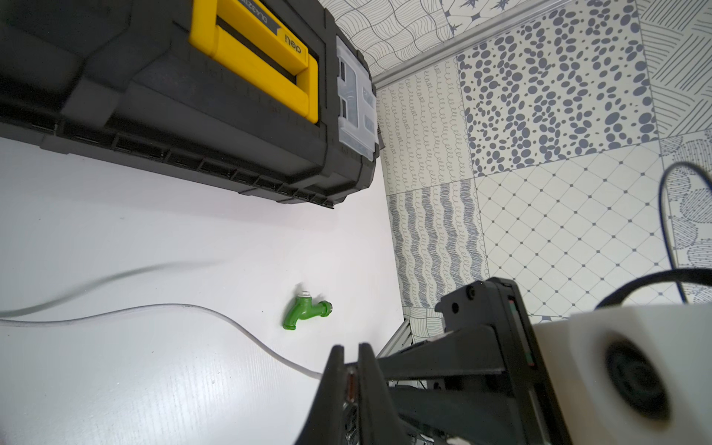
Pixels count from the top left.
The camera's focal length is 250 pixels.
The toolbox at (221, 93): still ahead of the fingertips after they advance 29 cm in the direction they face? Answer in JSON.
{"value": false}

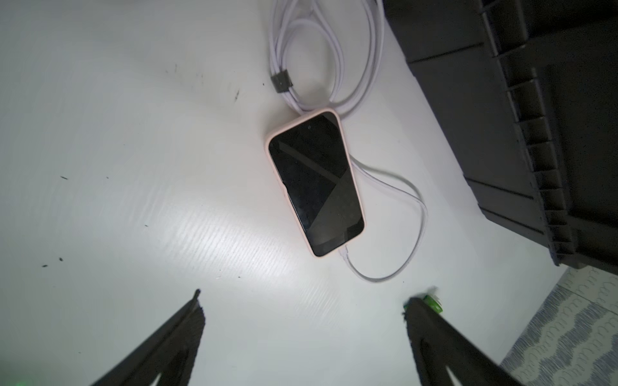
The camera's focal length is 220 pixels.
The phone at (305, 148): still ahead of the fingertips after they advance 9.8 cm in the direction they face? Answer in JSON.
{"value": true}

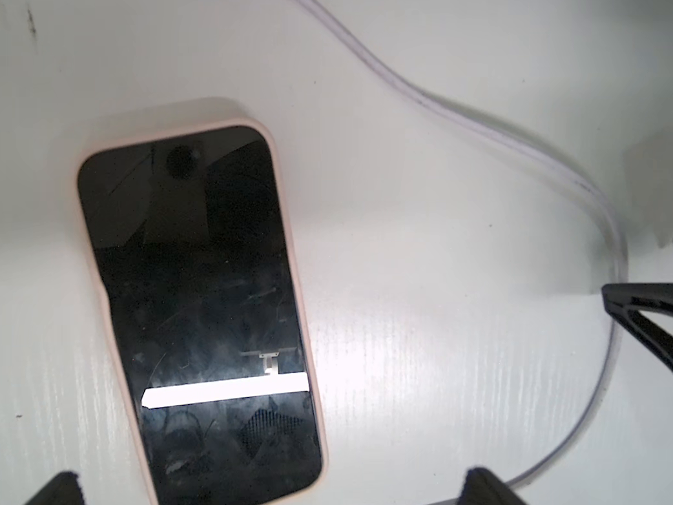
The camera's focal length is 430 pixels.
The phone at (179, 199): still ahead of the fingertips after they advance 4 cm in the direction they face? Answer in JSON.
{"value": true}

